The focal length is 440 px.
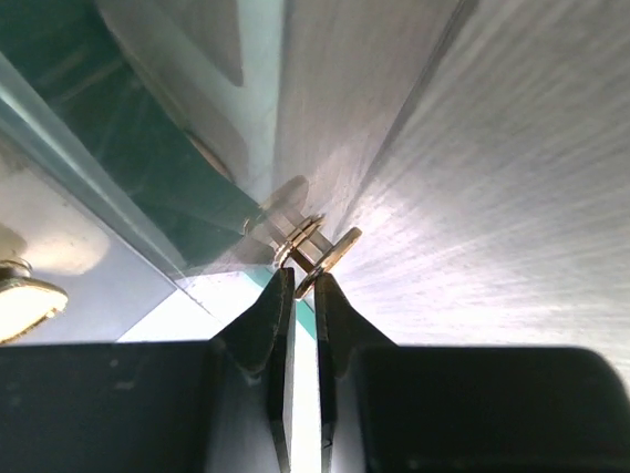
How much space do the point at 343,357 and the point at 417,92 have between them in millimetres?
78

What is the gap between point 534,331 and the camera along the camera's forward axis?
6.03 inches

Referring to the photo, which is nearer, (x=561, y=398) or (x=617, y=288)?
(x=561, y=398)

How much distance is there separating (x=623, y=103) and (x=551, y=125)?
1.5cm

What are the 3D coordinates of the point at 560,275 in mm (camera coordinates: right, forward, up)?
(70, 122, -11)

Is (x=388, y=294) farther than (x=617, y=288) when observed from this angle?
Yes

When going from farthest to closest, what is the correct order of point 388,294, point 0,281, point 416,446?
point 388,294 → point 0,281 → point 416,446

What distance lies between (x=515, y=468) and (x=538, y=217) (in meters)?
0.098

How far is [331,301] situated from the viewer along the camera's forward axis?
110mm

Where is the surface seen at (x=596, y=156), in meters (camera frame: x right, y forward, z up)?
(0.058, 0.089, 0.017)

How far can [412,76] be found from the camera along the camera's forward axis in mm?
114

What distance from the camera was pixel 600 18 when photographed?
7.1 cm

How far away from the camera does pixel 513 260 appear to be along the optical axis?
0.135 m

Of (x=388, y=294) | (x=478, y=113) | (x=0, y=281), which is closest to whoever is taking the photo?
(x=478, y=113)

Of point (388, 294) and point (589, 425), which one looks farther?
point (388, 294)

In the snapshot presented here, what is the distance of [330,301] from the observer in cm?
11.0

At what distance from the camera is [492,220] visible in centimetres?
13.0

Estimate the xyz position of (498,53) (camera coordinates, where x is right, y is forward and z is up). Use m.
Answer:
(0.039, 0.090, 0.039)

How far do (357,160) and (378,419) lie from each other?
135 mm

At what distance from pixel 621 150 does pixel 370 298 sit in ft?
0.694

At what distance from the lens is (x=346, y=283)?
1.000 feet

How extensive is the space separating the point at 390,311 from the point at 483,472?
9.71 inches

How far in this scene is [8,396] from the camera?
0.032 metres
